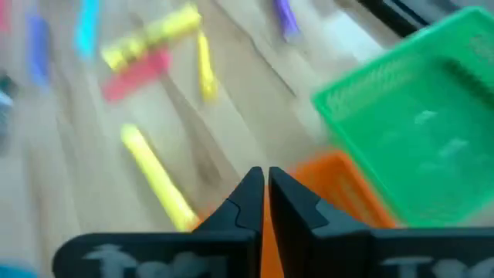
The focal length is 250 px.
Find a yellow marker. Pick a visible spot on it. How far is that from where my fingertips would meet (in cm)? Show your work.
Where the fingertips would meet: pixel (270, 179), depth ≈ 10.9 cm
Yellow marker: pixel (158, 179), depth ≈ 21.9 cm
Ahead = object depth - fingertip depth = 21.9 - 10.9 = 11.0 cm
Right of the fingertips ≈ -8.6 cm
Down from the fingertips ≈ 1.9 cm
Total distance = √(ahead² + right² + down²) = √(11.0² + (-8.6)² + 1.9²) = 14.1 cm
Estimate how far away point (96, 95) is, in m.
0.290
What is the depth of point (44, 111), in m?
0.293
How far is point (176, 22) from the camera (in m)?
0.296
